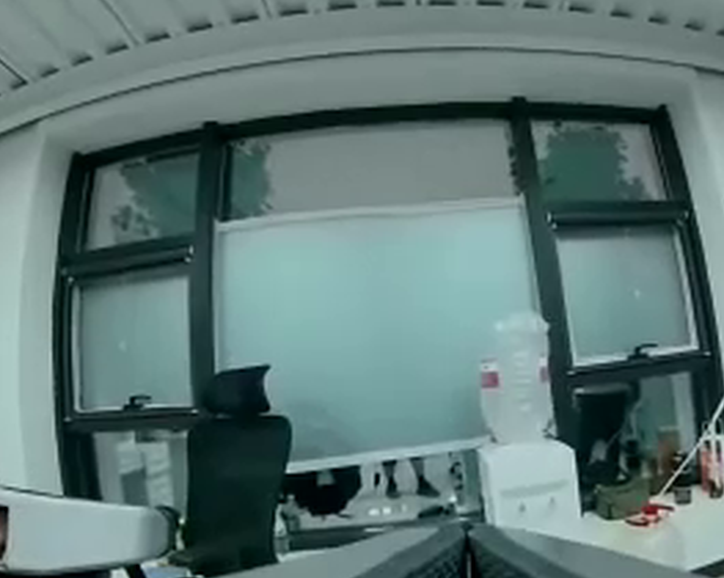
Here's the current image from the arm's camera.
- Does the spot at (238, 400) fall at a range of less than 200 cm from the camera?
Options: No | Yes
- Yes
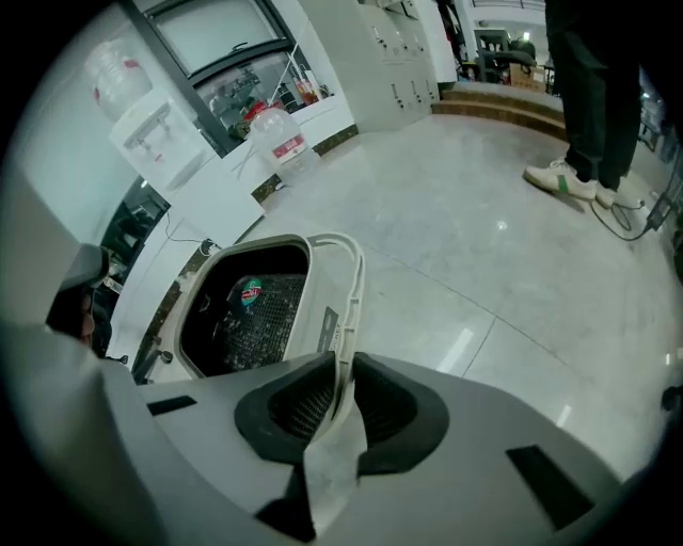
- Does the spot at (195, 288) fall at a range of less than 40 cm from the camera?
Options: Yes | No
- Yes
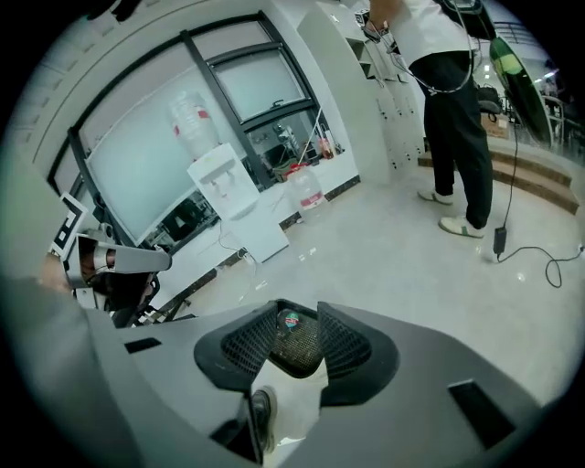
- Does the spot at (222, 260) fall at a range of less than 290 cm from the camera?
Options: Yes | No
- Yes
